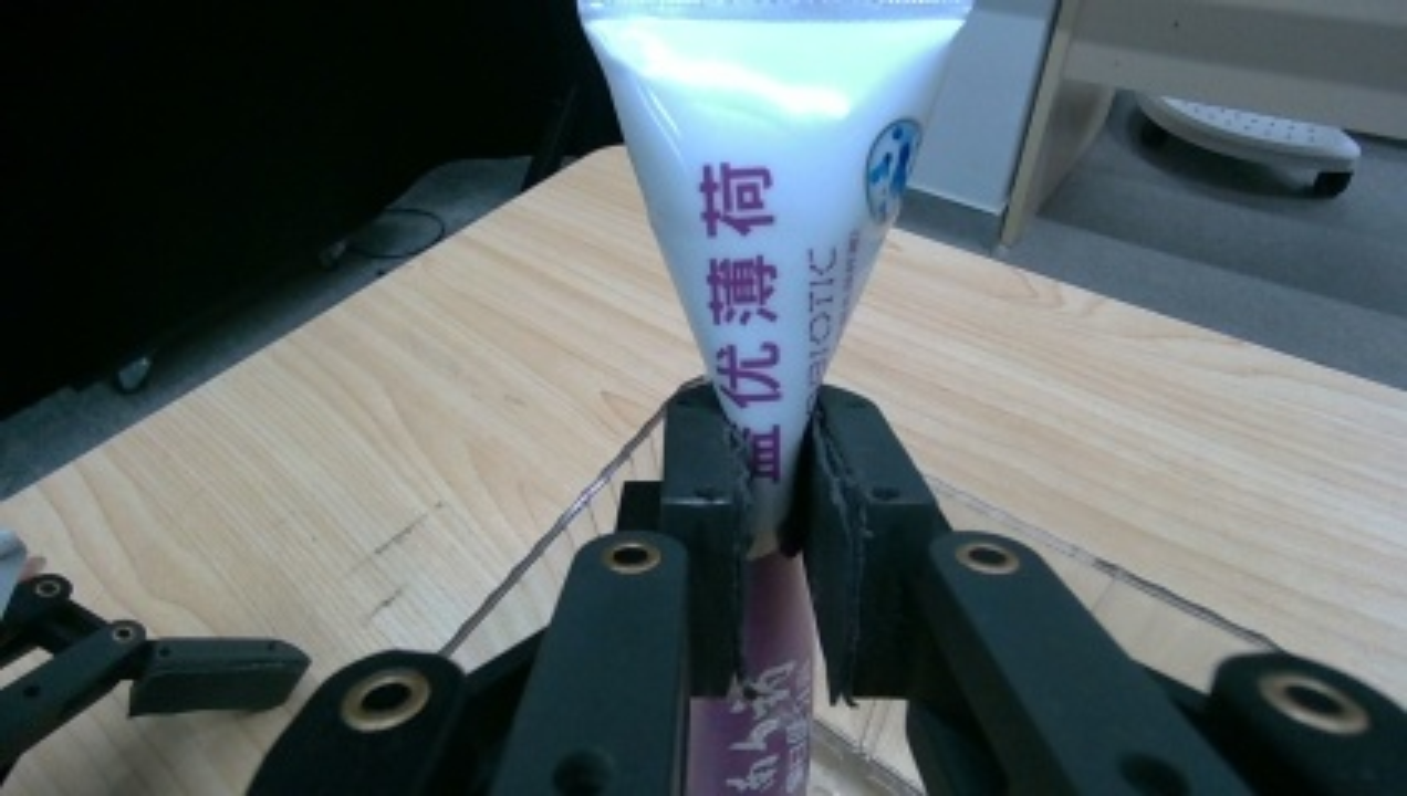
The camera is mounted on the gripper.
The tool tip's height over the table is thirteen centimetres.
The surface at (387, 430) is zero centimetres above the table.
